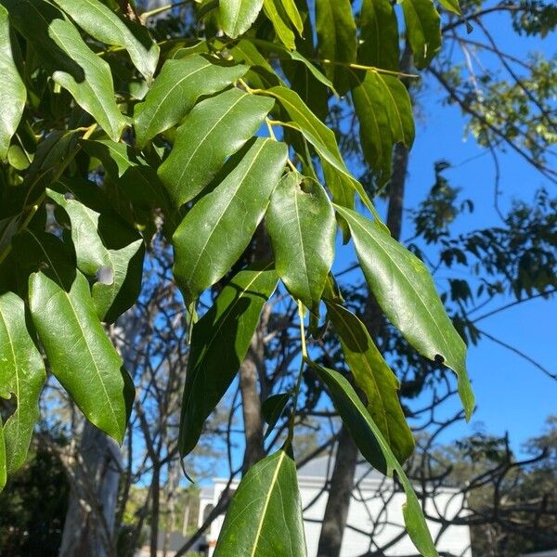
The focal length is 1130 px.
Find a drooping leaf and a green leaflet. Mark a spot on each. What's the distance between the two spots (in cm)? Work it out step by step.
Drooping leaf: pixel (408, 299), depth ≈ 57.5 cm
Green leaflet: pixel (79, 343), depth ≈ 59.2 cm
Gap in the image plane ≈ 17.3 cm
Depth gap = 59.2 − 57.5 = 1.7 cm
Distance = √(gap in the image plane² + depth gap²) = √(17.3² + 1.7²) = 17.4 cm
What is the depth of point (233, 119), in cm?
60.0
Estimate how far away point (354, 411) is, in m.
0.616
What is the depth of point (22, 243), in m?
0.622
